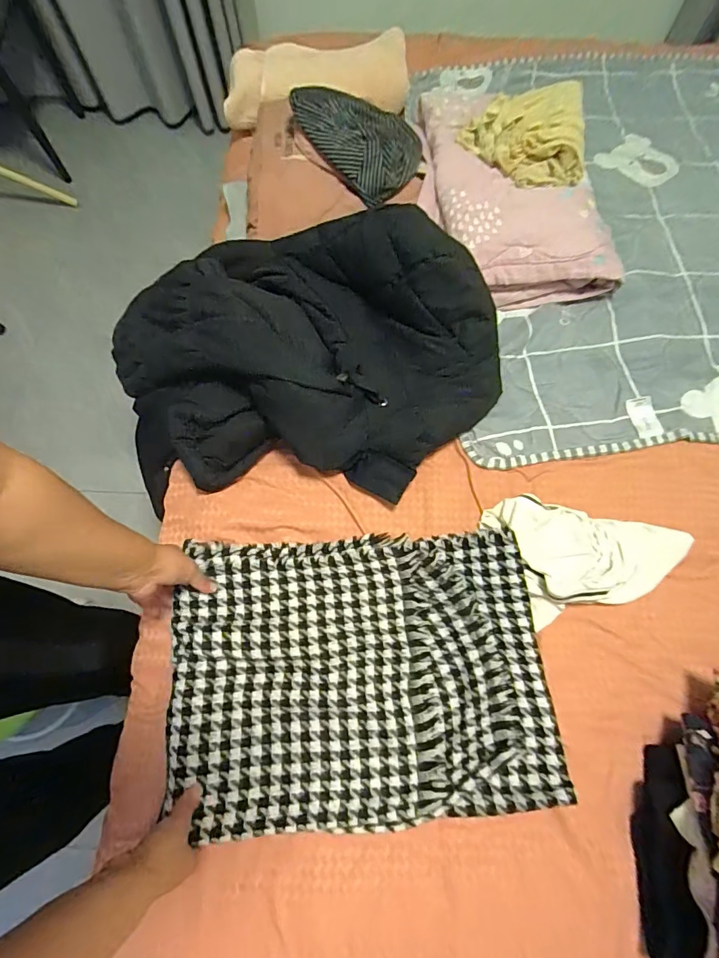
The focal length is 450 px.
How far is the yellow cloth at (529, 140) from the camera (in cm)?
78.4
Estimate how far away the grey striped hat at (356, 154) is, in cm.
74.5
